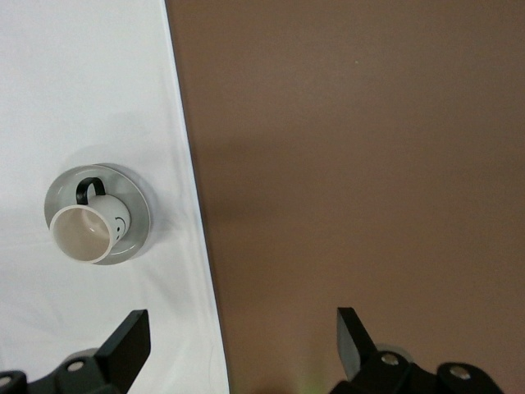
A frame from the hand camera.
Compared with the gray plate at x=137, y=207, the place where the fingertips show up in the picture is lower.
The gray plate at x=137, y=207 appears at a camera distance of 55.4 cm.
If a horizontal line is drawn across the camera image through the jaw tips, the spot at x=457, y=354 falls below it.
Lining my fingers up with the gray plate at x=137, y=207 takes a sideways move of 20.8 cm to the left.
